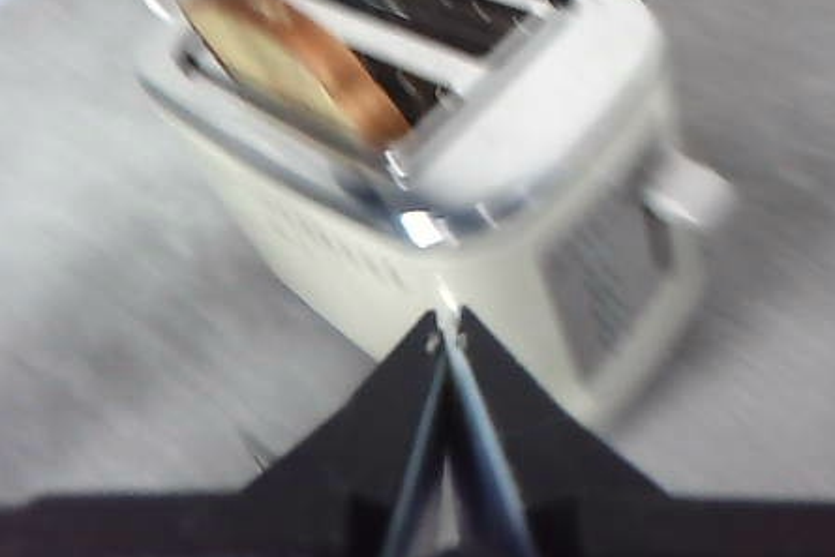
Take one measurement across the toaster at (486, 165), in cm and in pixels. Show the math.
Actual size: about 28.2 cm
Opposite edges: (150, 42), (700, 244)
Size in the image = sqrt((700 - 150)^2 + (244 - 42)^2) = 586 px
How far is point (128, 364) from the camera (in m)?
0.52
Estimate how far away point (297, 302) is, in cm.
51.9
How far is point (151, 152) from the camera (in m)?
0.66
